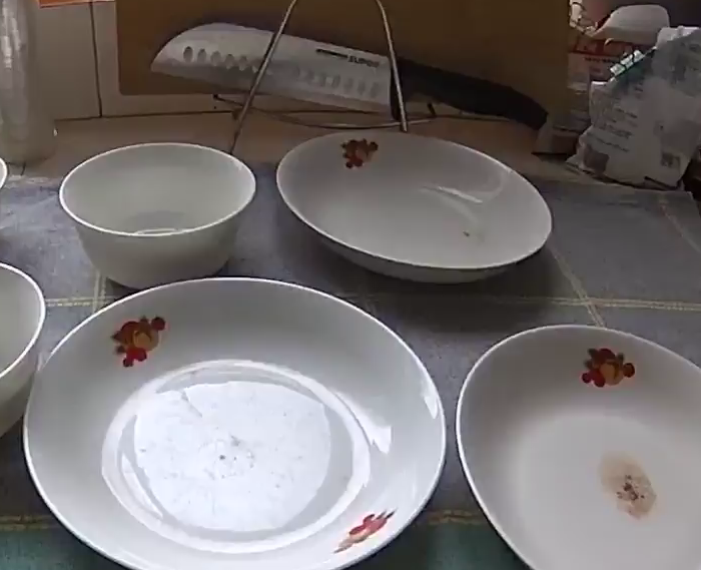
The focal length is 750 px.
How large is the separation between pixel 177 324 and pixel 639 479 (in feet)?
0.810

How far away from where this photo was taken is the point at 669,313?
48.4 centimetres

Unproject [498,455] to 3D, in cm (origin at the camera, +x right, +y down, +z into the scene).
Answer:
(7.0, 7.5, 33.6)

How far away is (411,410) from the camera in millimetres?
337

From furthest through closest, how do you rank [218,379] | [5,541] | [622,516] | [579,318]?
[579,318] → [218,379] → [622,516] → [5,541]

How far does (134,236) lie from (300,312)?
3.64 inches

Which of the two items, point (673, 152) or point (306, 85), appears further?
point (673, 152)

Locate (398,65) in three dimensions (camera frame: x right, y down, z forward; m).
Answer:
(0.041, -0.164, 0.546)

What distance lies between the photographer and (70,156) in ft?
1.825

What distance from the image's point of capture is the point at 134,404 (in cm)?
34.0

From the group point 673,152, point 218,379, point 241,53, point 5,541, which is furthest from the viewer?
point 673,152

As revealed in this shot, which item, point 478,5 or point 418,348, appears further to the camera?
point 478,5

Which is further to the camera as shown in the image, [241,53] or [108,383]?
[241,53]

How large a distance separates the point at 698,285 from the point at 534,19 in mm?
235

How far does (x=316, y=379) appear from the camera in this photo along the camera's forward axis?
369 millimetres

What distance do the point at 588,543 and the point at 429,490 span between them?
0.087 metres

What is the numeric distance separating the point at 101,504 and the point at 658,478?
270 mm

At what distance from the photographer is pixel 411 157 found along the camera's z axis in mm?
559

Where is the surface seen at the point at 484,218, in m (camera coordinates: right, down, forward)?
(0.095, -0.048, 0.522)

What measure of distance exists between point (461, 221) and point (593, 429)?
196 mm

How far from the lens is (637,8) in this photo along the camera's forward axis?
630mm

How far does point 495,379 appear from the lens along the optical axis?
0.358 meters

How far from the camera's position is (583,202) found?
23.17 inches
